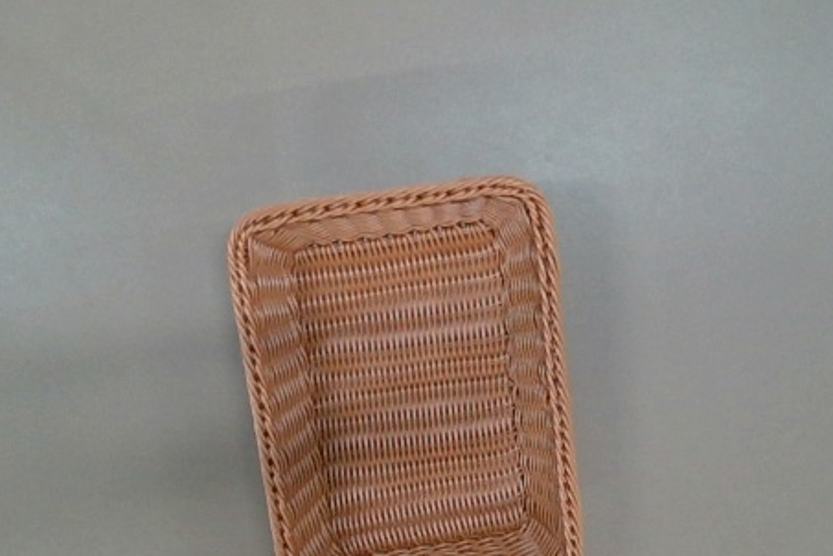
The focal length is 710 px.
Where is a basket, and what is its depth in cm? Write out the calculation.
Location: (398, 313)
Edges: (257, 421), (565, 384)
Apparent size = sqrt((565 - 257)^2 + (421 - 384)^2) = 310 px
Real size: about 23.9 cm
Depth = focal length * real size / apparent size = 710 * 23.9 / 310 = 54.7 cm
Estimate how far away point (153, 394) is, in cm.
60.9
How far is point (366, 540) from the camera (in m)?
0.625
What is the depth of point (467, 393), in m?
0.602
